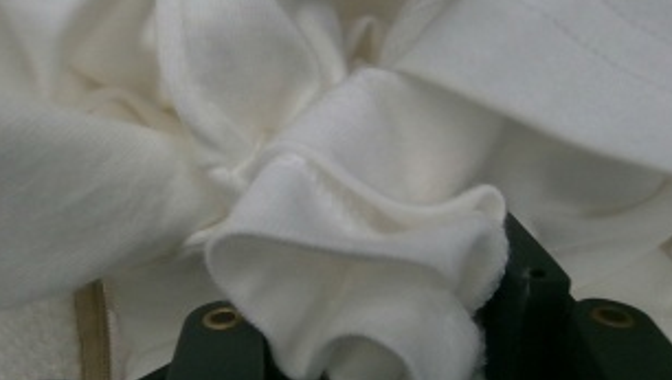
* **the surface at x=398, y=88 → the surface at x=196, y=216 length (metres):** 0.048
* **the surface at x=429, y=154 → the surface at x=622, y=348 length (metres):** 0.045
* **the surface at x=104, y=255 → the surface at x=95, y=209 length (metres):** 0.009
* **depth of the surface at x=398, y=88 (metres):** 0.088
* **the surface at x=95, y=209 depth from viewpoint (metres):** 0.092
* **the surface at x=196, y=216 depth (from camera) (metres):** 0.098
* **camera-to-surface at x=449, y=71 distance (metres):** 0.083
